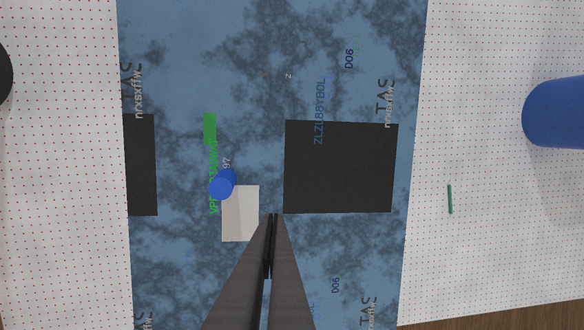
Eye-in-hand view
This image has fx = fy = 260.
I need to move sideways to line up with the driver bit, and the move is 216 mm to the right.
Among the surface at (3,150) and the cylinder, the end effector's fingertips are closer to the cylinder.
Along the tool axis, the driver bit sits beyond the tool tip by 158 mm.
From the fingertips, the nearer of the surface at (498,137) and the surface at (358,47) is the surface at (358,47).
